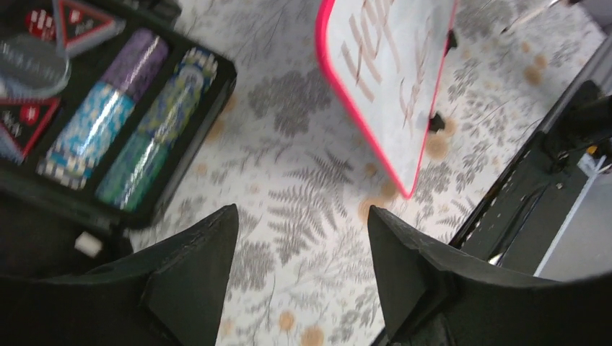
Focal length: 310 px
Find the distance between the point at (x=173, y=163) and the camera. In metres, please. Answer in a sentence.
I'd say 0.309 metres.
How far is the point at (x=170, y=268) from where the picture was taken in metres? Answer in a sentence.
I'd estimate 0.077 metres.
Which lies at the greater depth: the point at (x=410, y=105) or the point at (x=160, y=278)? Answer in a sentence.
The point at (x=410, y=105) is more distant.
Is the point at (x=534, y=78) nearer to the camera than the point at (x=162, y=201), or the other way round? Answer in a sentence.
It looks like the point at (x=162, y=201) is nearer.
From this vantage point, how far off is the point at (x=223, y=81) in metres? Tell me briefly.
0.340 metres, roughly.
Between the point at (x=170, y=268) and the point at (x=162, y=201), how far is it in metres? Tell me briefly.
Straight line: 0.251 metres.
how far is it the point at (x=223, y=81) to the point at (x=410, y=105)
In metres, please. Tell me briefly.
About 0.206 metres, straight-line.
